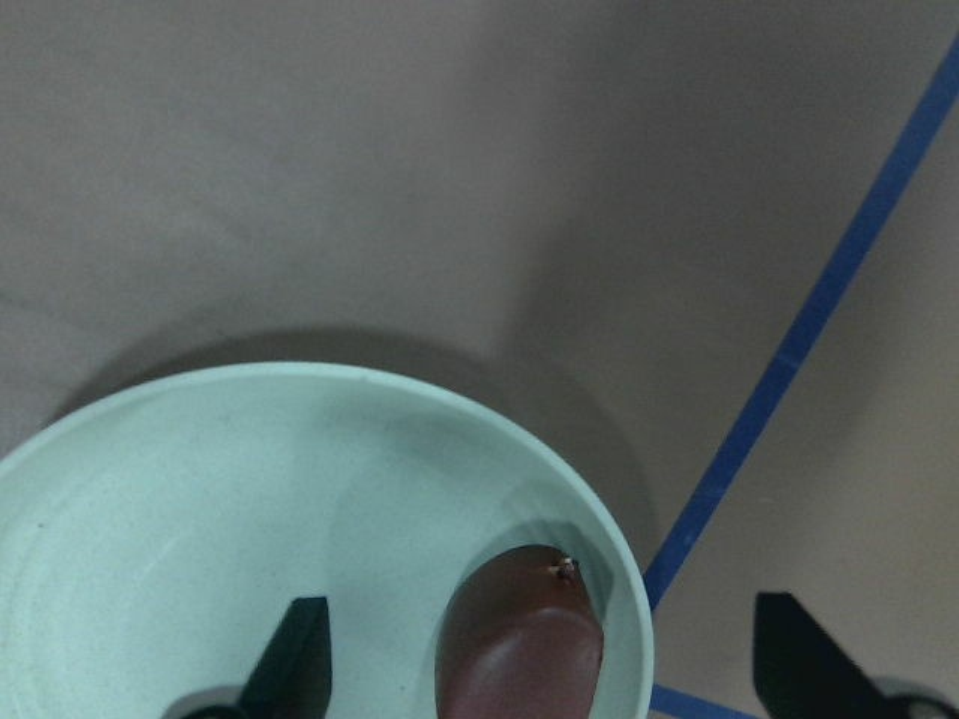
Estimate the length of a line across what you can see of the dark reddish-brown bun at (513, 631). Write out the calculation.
Real size ≈ 4.6 cm
Opposite edges: (441, 631), (603, 631)
Size in the image = 603 - 441 = 162 px
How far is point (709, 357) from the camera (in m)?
0.20
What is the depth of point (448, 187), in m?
0.18
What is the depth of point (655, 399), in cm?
20.5
